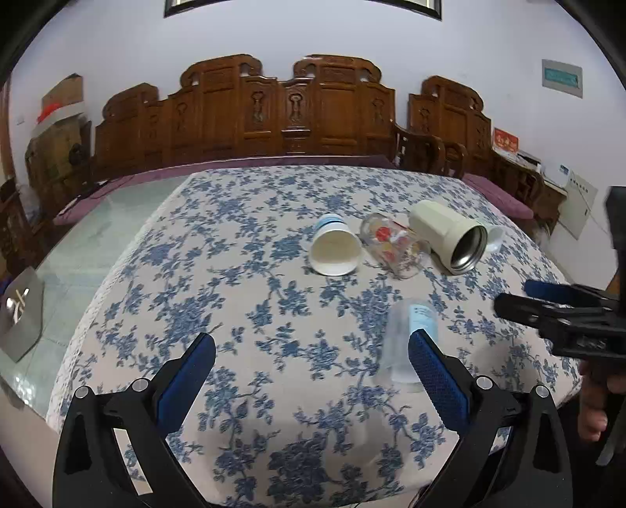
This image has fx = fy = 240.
**how far between the cream steel tumbler at (450, 237) and the white paper cup at (335, 250)
Measure in centimetres.**
about 17.3 centimetres

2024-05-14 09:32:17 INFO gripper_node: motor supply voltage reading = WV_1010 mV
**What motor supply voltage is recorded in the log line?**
WV_1010 mV

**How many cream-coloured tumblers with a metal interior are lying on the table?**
One

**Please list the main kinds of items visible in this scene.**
Cups, a tumbler, a tablecloth, carved wooden seats, cardboard boxes, gripper jaws

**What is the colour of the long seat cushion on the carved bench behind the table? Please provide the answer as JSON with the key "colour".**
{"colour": "purple"}

**does the cream steel tumbler at (450, 237) sit further than 10 centimetres away from the lens
Write 1 for yes and 0 for no.**
1

